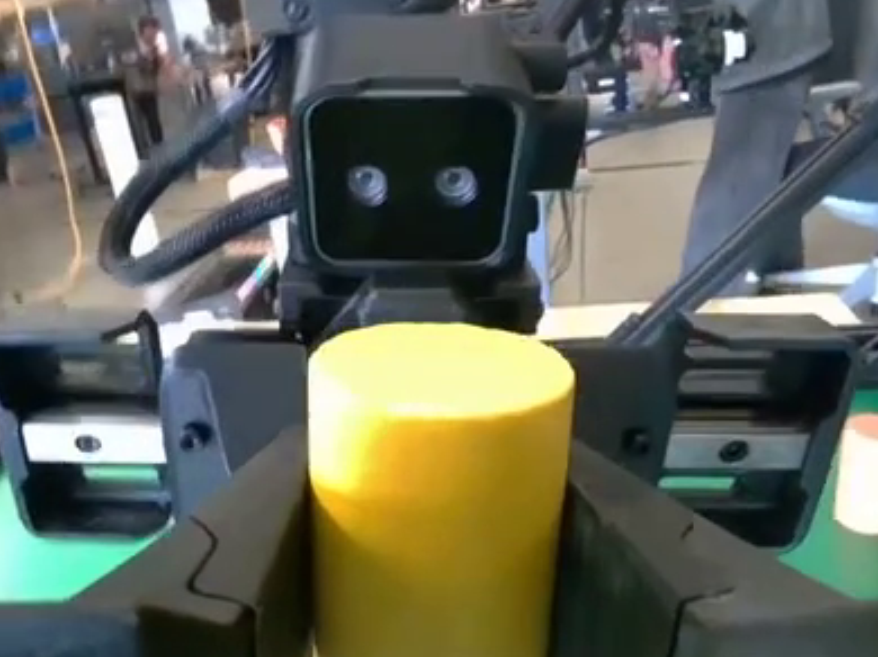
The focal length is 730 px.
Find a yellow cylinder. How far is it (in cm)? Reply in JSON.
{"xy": [437, 428], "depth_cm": 7.3}
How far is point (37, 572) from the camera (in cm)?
48.4
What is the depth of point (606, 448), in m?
0.132
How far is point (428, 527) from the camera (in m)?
0.076
